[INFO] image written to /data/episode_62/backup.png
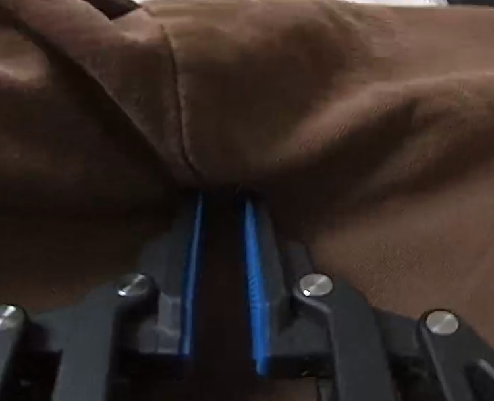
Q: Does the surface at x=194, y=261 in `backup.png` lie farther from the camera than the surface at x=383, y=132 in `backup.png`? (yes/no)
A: no
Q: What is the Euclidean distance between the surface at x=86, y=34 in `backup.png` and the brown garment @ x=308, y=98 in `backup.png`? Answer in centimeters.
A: approximately 6.5cm
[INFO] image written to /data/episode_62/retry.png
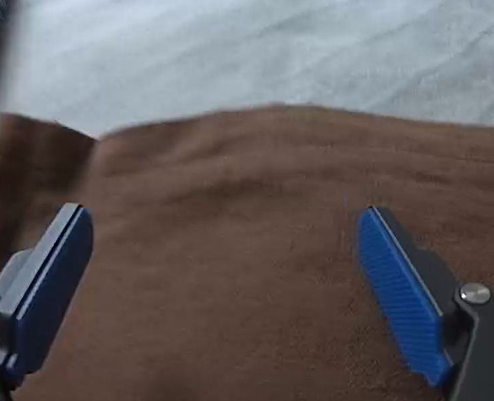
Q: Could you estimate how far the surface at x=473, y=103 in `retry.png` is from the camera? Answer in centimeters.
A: approximately 26.1cm
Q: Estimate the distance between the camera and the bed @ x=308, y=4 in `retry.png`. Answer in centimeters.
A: approximately 33.0cm
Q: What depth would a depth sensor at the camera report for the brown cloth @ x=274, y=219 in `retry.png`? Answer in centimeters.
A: approximately 19.7cm
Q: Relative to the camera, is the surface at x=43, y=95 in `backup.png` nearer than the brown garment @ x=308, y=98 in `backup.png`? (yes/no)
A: yes
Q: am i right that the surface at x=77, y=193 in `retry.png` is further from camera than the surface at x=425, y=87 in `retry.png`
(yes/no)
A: no
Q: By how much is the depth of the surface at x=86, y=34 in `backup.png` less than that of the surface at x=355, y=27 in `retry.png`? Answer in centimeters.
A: 22.5cm
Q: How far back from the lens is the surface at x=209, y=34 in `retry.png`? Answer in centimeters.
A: approximately 30.3cm
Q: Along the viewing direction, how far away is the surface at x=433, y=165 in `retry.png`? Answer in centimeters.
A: approximately 21.5cm
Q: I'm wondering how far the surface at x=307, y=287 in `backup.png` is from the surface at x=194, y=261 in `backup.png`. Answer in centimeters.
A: approximately 2.4cm
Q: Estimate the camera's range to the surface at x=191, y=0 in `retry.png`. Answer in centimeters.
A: approximately 33.2cm
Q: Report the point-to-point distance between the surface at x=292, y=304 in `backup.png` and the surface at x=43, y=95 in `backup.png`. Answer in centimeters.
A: approximately 7.0cm
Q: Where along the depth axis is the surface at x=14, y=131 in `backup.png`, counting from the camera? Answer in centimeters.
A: approximately 8.4cm
